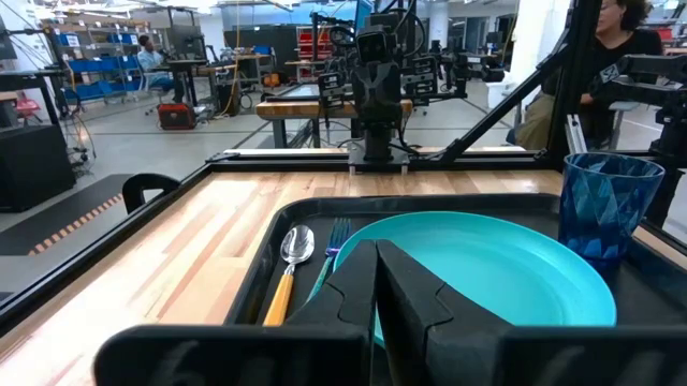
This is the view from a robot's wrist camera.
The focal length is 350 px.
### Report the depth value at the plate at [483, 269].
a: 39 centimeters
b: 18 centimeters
a

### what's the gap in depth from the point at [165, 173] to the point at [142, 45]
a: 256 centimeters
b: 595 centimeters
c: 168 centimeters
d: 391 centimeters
c

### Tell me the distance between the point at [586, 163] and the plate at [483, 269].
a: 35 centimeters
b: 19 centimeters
b

